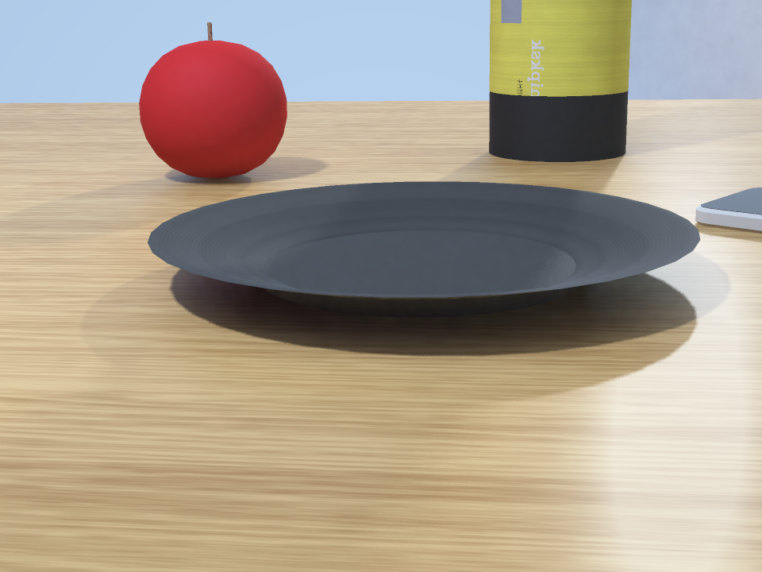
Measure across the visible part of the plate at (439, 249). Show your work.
Real size ≈ 18.7 cm
Opposite edges: (151, 249), (693, 249)
Size in the image = 693 - 151 = 542 px
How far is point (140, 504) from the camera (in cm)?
23.9
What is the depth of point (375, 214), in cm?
49.5
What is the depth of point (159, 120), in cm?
61.8
